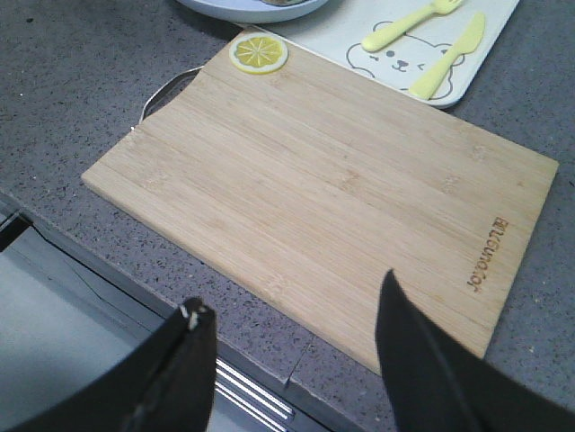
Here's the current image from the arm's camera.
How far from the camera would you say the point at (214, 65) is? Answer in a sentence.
The camera is separated from the point at (214, 65) by 43.8 centimetres.
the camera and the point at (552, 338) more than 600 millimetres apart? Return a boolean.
false
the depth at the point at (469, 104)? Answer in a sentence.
The point at (469, 104) is at a depth of 44.4 centimetres.
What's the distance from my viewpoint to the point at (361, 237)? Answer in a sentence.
The point at (361, 237) appears at a camera distance of 34.2 centimetres.
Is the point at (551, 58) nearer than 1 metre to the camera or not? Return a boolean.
true
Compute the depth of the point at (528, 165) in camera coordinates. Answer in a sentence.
In this image, the depth of the point at (528, 165) is roughly 38.4 centimetres.
